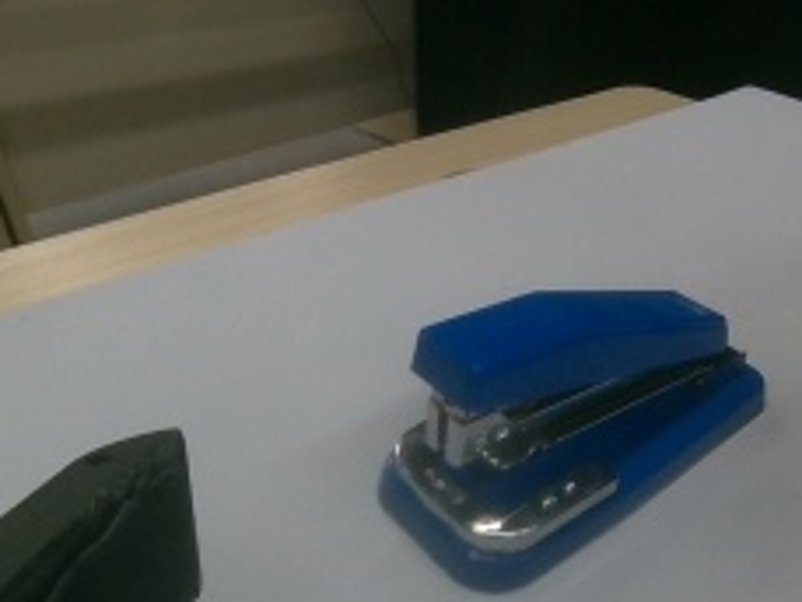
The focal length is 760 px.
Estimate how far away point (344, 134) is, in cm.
162.4
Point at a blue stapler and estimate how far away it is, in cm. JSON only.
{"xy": [593, 383], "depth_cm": 20.7}
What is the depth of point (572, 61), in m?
1.167
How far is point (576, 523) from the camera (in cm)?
20.7
